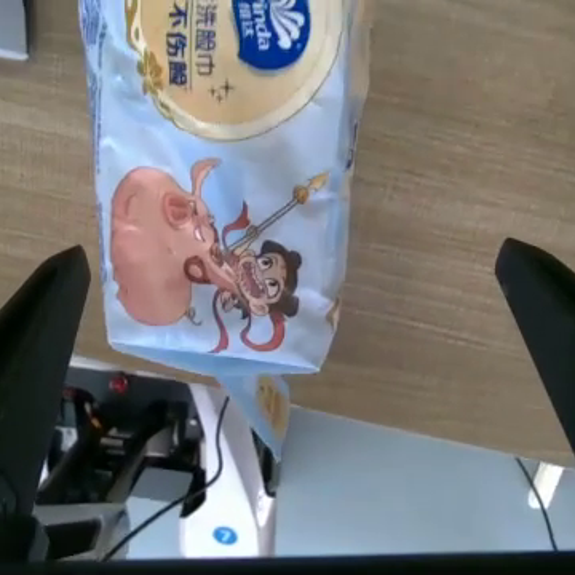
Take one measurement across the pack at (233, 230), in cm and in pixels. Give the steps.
Physical span ≈ 7.2 cm
Edge pixels: (99, 230), (348, 230)
Apparent span = 348 - 99 = 249 px
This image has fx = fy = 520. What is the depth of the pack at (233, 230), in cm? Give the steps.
Depth = focal length * physical span / apparent span = 520 * 7.2 / 249 = 15.0 cm
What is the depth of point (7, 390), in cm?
8.0
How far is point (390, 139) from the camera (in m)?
0.23
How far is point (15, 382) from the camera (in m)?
0.08
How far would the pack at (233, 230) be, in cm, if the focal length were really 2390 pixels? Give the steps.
Depth = focal length * physical span / apparent span = 2390 * 7.2 / 249 = 69.1 cm
